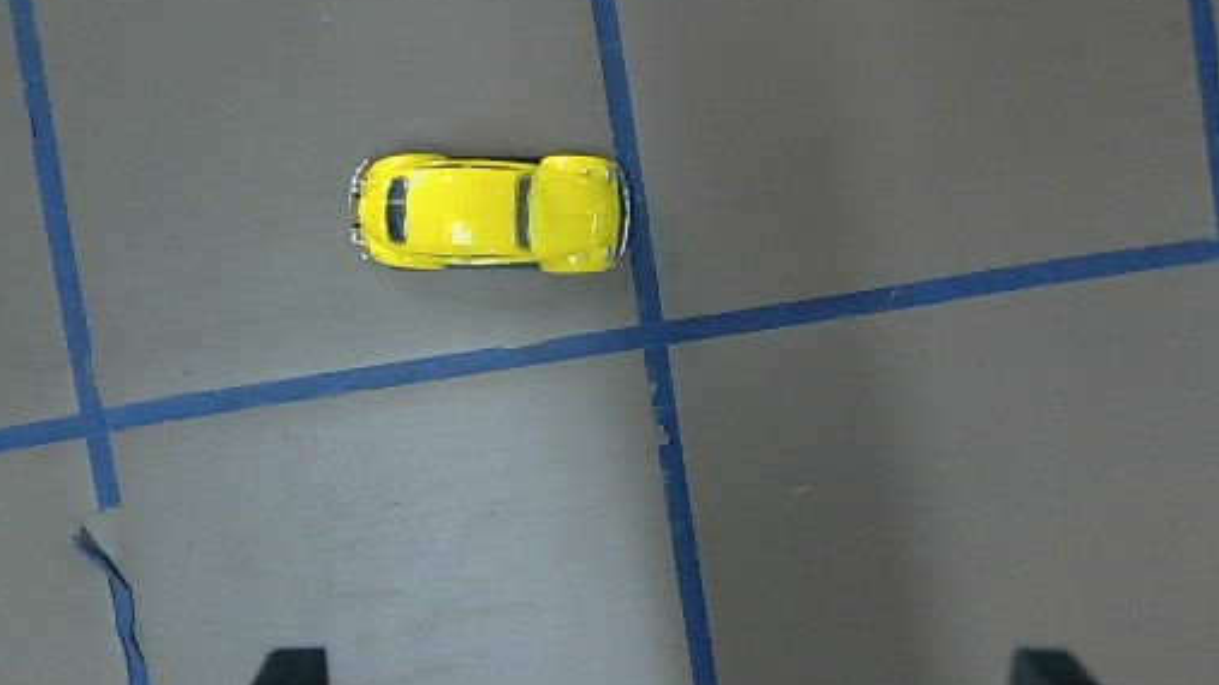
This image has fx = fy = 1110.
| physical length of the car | 11.1 centimeters |
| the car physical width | 4.2 centimeters |
